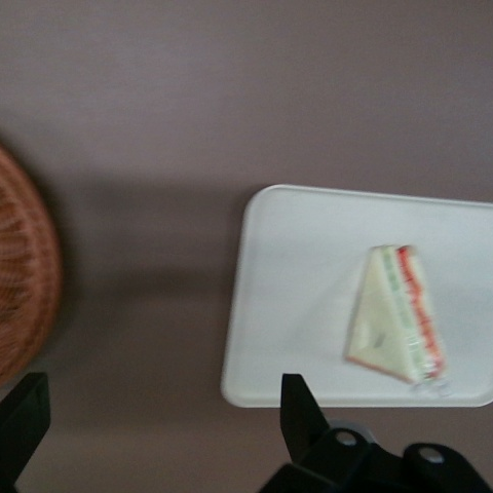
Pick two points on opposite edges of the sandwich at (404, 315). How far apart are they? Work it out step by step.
Real size: about 12.8 cm
Edge pixels: (390, 374), (418, 261)
Size in pixels = sqrt((418 - 390)^2 + (374 - 261)^2) = 116 px
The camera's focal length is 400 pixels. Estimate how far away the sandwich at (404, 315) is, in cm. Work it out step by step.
Depth = focal length * real size / size in pixels = 400 * 12.8 / 116 = 44.1 cm
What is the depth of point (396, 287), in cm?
42.3
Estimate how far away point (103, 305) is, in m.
0.42
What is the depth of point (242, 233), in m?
0.42
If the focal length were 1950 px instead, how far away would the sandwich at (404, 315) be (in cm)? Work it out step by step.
Depth = focal length * real size / size in pixels = 1950 * 12.8 / 116 = 215.2 cm
